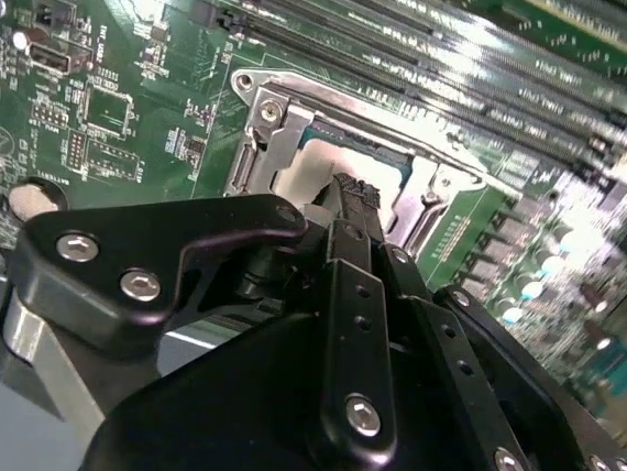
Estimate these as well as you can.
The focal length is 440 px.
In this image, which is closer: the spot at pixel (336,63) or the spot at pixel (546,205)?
The spot at pixel (336,63).
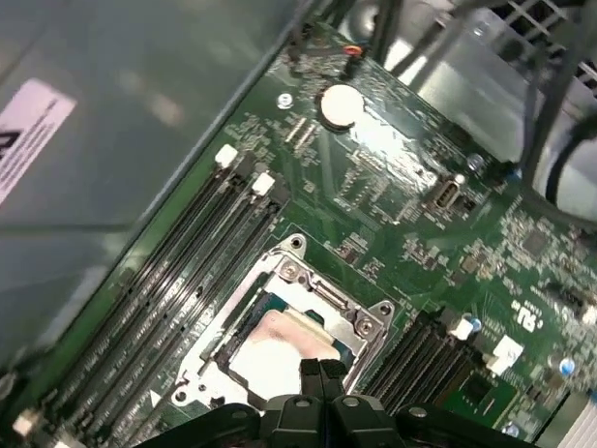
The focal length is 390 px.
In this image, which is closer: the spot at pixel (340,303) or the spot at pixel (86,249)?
The spot at pixel (86,249).
